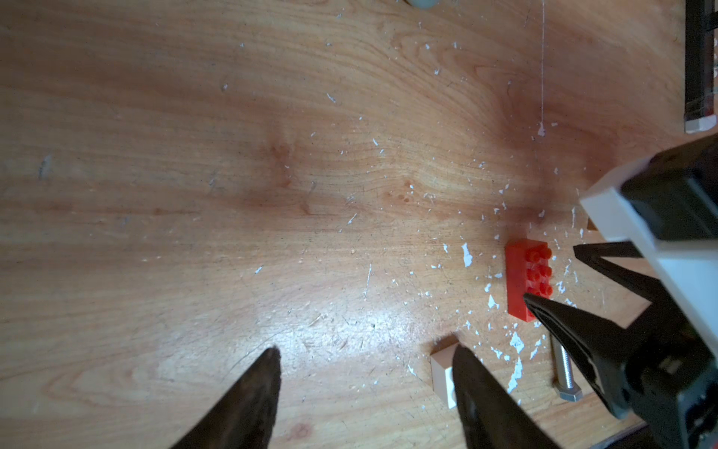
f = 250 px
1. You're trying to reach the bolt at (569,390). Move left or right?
right
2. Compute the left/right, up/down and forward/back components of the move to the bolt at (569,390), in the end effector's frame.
right 0.216 meters, then down 0.182 meters, then forward 0.095 meters
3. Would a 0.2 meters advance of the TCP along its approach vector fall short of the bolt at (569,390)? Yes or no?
no
